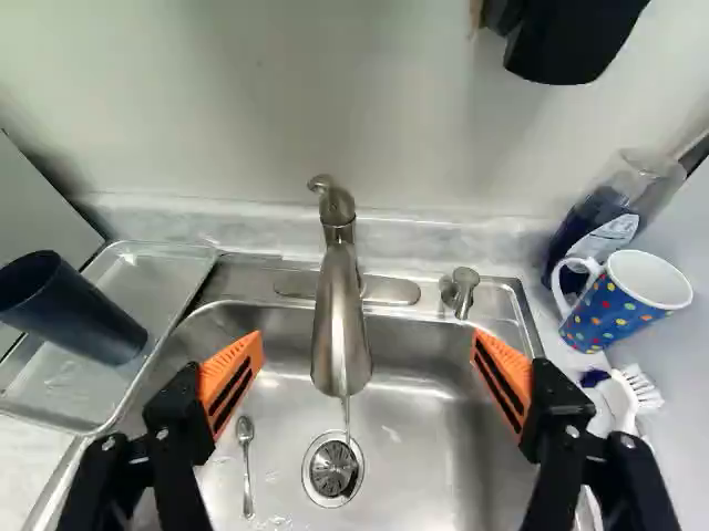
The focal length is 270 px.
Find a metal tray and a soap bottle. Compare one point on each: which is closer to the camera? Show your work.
Metal tray: pixel (166, 260), depth ≈ 51.7 cm
Soap bottle: pixel (603, 226), depth ≈ 32.4 cm
Depths: 32.4 < 51.7
Closer: soap bottle
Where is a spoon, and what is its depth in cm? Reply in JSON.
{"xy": [247, 464], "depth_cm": 47.1}
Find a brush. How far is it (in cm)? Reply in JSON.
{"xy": [640, 389], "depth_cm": 30.9}
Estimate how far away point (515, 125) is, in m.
0.34
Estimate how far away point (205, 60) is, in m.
0.32
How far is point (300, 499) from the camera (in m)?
0.44
